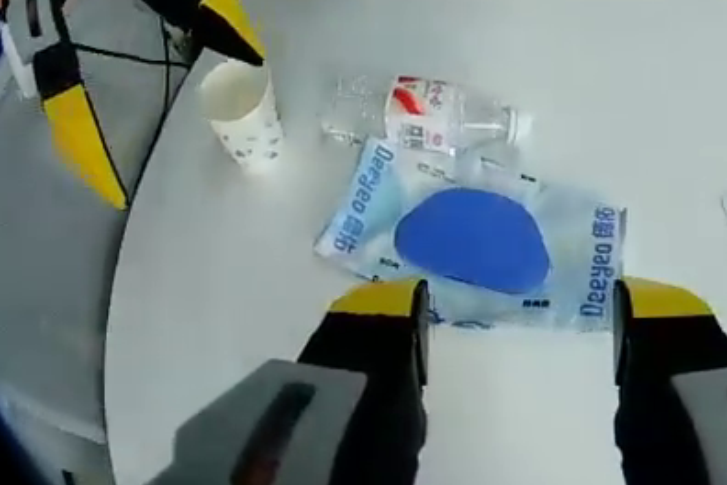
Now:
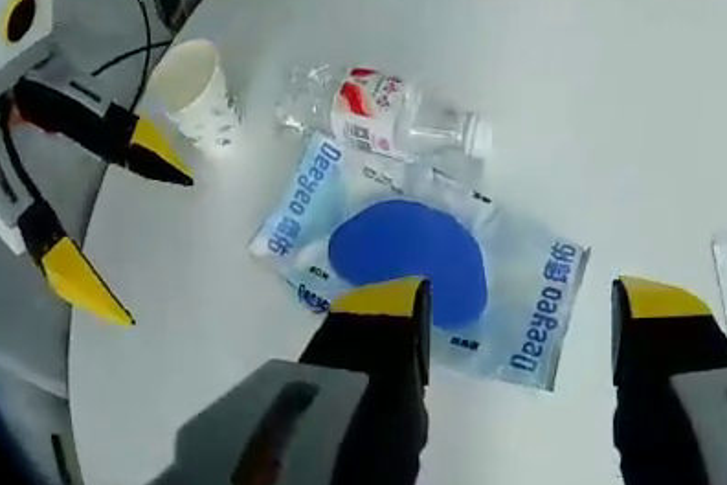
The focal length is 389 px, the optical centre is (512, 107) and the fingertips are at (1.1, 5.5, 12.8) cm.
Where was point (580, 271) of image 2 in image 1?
[622, 227]
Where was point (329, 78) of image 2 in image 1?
[366, 88]
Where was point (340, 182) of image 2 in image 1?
[396, 179]
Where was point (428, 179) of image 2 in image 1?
[478, 167]
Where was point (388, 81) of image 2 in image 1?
[434, 84]
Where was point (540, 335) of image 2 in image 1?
[601, 283]
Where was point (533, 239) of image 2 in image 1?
[578, 206]
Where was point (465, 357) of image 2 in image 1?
[539, 314]
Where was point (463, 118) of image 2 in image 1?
[502, 113]
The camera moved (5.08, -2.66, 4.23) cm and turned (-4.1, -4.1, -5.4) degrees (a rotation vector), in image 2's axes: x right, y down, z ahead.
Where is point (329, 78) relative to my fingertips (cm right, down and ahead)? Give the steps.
Same point in image 1: (366, 88)
Lens distortion: too large to triangulate
Estimated depth: about 26.2 cm
Right of the camera: about -13.4 cm
Down from the camera: about -2.1 cm
From the fingertips = (right, down, depth) - fingertips = (-13.4, -2.1, 26.2) - (1.1, 5.5, 12.8) = (-14.5, -7.6, 13.4) cm
Between the fingers? no
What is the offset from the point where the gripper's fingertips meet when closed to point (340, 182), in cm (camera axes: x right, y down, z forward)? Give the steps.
Same point in image 1: (396, 179)
Lens distortion: too large to triangulate
Estimated depth: about 25.6 cm
Right of the camera: about -12.3 cm
Down from the camera: about 5.5 cm
From the fingertips = (right, down, depth) - fingertips = (-12.3, 5.5, 25.6) - (1.1, 5.5, 12.8) = (-13.4, 0.0, 12.8) cm
Between the fingers? no
